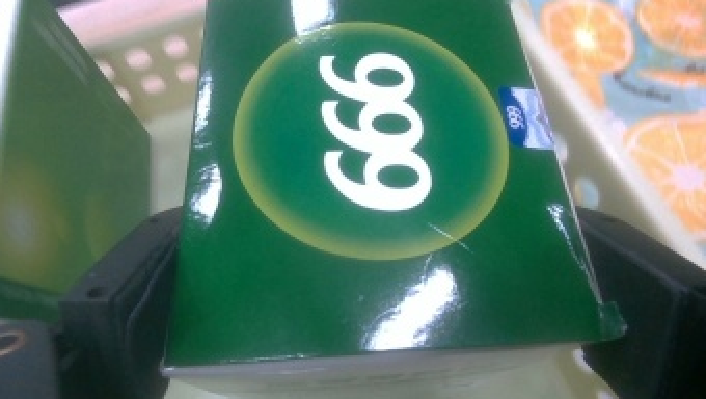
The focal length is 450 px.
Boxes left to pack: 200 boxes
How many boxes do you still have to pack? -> I still have 200 boxes left to pack.
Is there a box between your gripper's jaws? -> Yes, there is.
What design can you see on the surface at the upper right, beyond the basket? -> It has a print of orange citrus slices on a pale bluish background.
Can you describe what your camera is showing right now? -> A shiny green box with a large white number in a yellow-edged circle sits between dark gripper jaws. Another green item stands to the left, and a pale basket with holes in its side surrounds them. A surface printed with citrus slices is visible at the upper right.
I'd like the distance from the camera to the green box at pixel (370,183). -> About 8 cm from the camera.
Of the two, the spot at pixel (439,165) and the spot at pixel (619,21), which one is farther back? -> The spot at pixel (619,21) is more distant.
